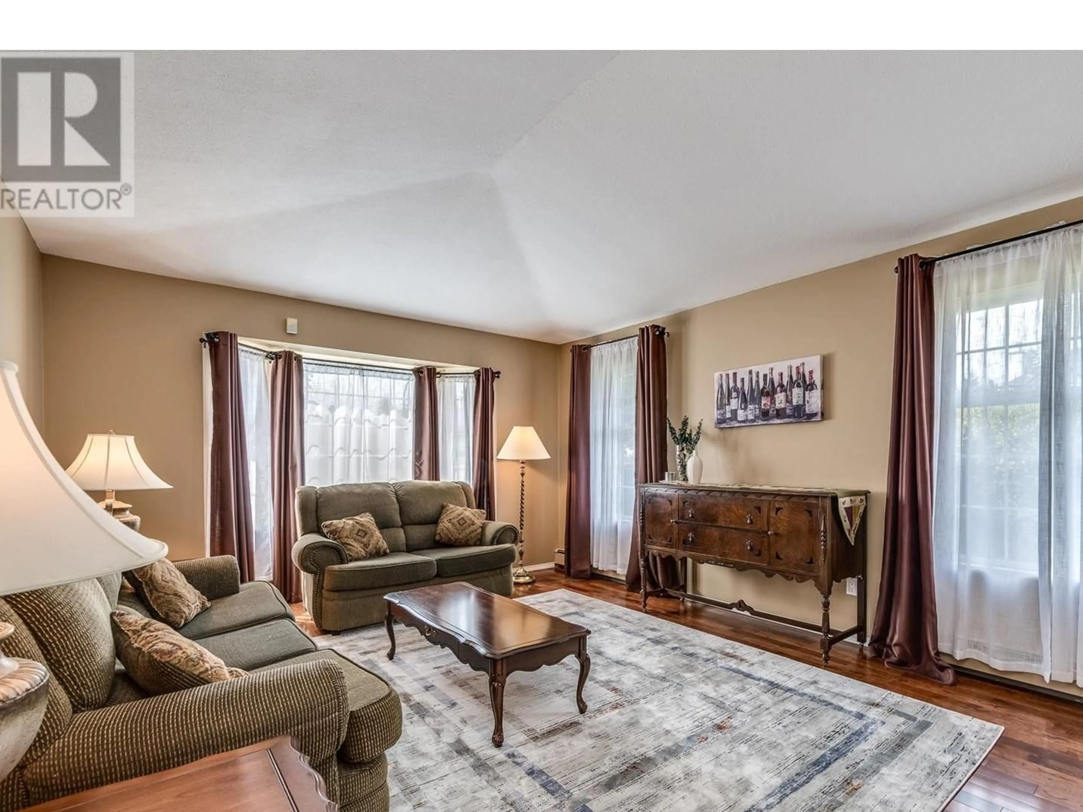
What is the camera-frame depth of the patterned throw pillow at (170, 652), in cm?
155.9
